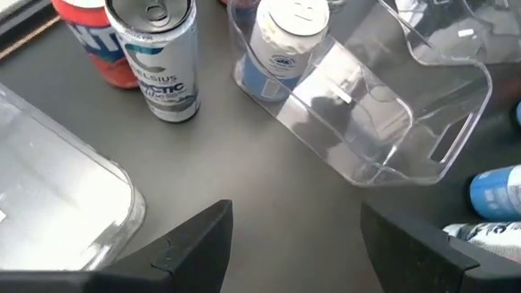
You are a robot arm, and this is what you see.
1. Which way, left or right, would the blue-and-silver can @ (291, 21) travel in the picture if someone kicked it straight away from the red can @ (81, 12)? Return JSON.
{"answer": "right"}
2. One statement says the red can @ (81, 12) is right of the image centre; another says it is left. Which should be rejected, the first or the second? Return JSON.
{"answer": "the first"}
